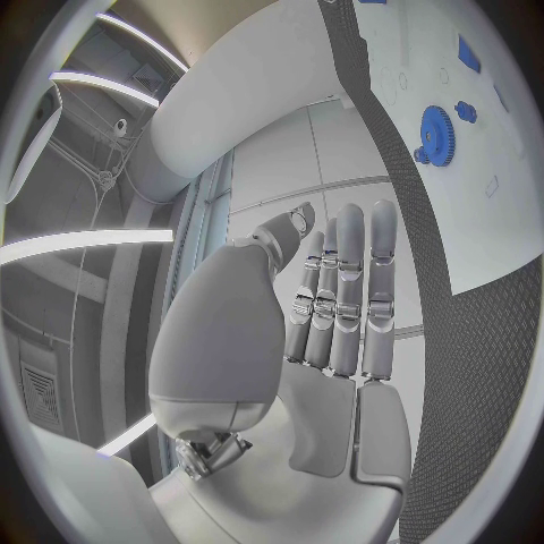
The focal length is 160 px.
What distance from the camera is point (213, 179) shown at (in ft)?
7.518

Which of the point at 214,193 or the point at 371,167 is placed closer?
the point at 371,167

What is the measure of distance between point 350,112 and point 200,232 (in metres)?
2.162

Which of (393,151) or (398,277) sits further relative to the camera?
(398,277)

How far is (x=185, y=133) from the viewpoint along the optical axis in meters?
1.017

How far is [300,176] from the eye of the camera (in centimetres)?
115.1

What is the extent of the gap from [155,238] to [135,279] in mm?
494

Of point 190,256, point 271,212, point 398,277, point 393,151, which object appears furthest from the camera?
point 190,256

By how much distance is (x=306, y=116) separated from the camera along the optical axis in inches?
49.49

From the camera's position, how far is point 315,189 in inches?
42.68

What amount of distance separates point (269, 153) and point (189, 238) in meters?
1.292

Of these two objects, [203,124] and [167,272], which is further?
[167,272]

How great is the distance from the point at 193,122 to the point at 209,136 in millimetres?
185

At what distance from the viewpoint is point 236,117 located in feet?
3.352

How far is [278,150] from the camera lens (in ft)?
4.261

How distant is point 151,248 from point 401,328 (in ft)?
7.889

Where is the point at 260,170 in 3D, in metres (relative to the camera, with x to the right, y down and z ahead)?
(-0.134, -0.778, 1.327)

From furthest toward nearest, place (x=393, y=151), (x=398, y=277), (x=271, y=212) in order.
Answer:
(x=271, y=212)
(x=398, y=277)
(x=393, y=151)

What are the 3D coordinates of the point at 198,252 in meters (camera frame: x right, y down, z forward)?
(-1.023, -0.233, 1.937)

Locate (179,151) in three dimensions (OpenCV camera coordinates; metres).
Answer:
(-0.918, -0.950, 1.152)

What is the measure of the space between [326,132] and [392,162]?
124.9 centimetres

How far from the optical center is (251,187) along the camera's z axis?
1328mm

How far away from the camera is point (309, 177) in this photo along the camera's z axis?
1.121m
